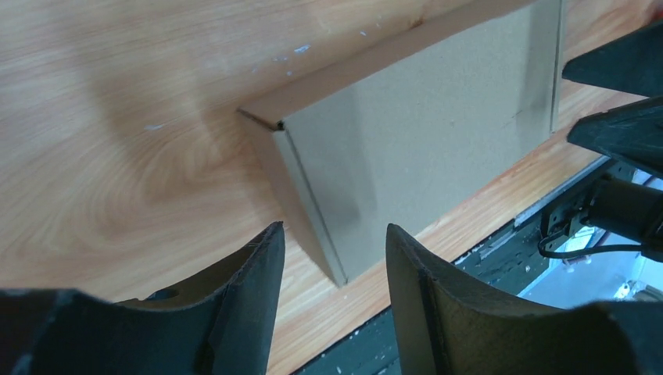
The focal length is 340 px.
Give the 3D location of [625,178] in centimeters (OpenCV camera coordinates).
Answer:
(38.2, -1.6, 44.2)

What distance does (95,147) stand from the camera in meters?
0.138

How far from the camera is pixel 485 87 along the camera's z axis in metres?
0.175

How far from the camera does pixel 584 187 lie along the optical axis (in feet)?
1.271

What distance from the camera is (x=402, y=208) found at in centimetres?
17.3

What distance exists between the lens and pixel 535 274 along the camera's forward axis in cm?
41.0

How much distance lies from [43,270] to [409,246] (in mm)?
154

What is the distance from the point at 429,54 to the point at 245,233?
131 mm

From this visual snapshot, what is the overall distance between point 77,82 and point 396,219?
148 millimetres

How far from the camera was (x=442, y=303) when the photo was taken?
0.233 feet

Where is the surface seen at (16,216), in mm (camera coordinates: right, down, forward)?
(-127, 10, 132)

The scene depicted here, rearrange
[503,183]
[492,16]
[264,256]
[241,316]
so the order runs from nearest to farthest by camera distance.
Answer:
[241,316] → [264,256] → [492,16] → [503,183]

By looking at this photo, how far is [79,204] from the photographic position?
0.142 meters

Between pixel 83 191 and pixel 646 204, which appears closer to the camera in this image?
pixel 83 191

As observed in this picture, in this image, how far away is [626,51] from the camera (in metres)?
0.220

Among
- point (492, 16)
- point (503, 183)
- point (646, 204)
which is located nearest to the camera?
point (492, 16)

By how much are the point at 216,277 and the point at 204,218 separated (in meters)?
0.096

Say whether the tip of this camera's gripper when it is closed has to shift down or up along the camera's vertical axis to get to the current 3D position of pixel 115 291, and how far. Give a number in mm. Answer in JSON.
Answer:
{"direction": "down", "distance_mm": 32}

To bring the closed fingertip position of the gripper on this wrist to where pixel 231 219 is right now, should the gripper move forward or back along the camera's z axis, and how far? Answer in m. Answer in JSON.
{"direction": "forward", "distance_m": 0.032}

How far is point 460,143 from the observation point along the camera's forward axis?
180mm

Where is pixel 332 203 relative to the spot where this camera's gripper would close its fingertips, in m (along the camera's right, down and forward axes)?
(-0.001, -0.012, 0.000)

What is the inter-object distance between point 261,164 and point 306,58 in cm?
5.9

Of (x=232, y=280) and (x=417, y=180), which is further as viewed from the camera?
(x=417, y=180)

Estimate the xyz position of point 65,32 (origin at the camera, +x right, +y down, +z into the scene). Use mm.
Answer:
(-99, -58, 121)

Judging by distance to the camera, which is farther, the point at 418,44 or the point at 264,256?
the point at 418,44

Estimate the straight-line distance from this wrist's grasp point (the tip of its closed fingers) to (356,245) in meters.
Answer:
0.021

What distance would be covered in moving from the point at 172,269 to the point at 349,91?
126mm
